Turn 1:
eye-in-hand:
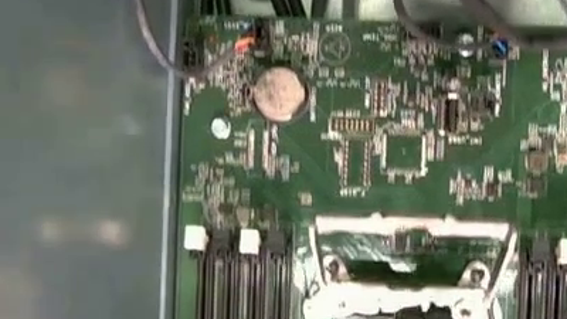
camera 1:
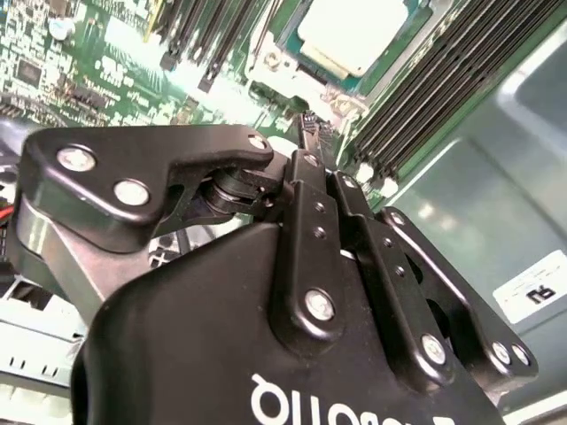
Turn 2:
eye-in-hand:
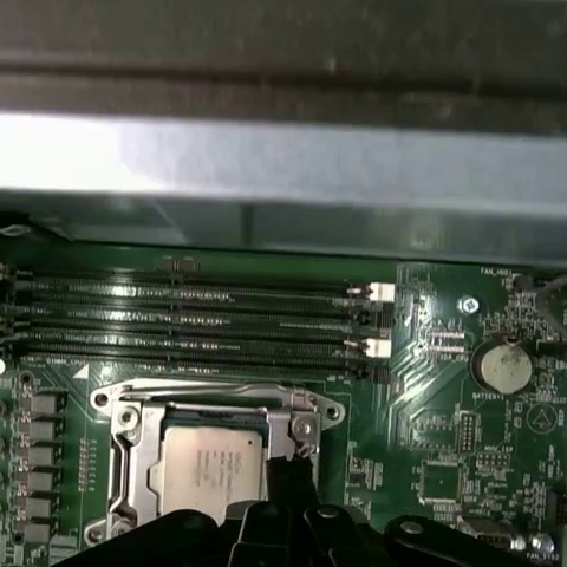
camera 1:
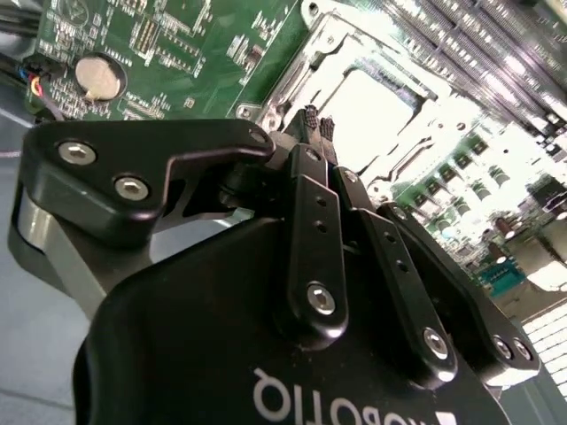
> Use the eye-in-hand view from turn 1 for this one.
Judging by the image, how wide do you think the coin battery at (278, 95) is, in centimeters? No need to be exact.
2 centimeters
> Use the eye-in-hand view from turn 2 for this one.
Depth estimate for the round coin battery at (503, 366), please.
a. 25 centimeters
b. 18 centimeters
b
